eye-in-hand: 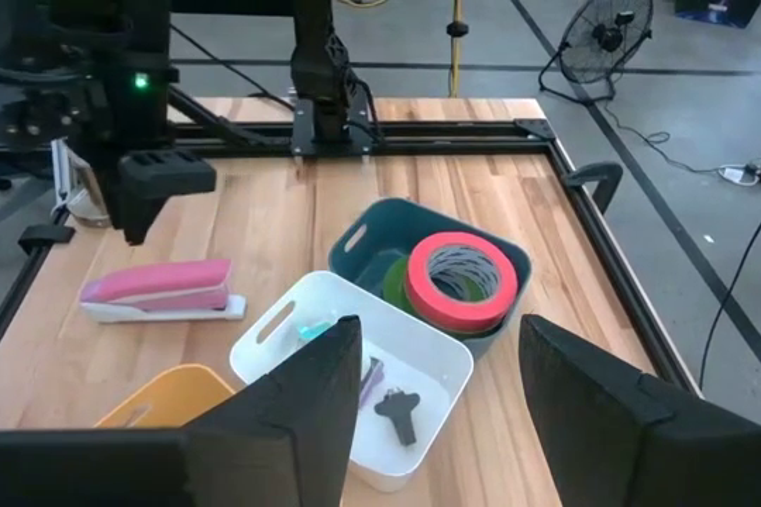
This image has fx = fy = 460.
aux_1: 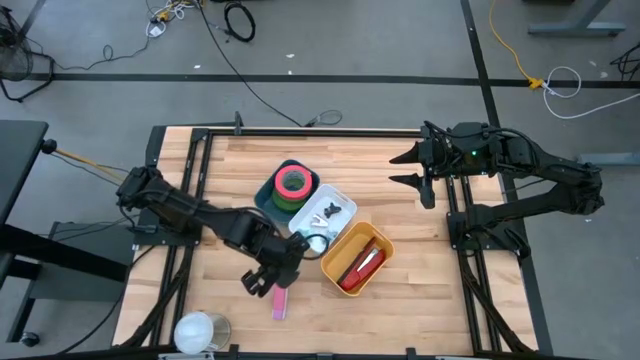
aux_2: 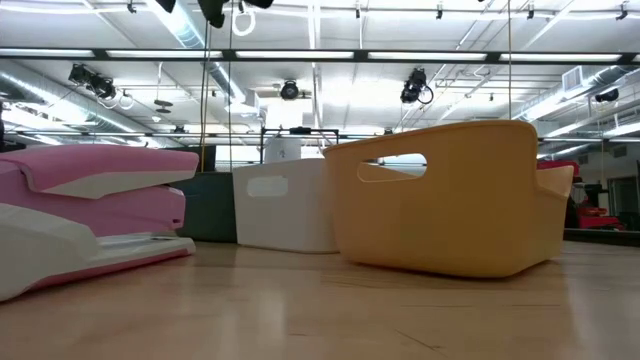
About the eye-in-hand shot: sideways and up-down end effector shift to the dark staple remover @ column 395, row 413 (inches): left by 0.7, then down by 9.8
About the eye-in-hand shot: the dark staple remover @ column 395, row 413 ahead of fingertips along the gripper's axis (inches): 10.7
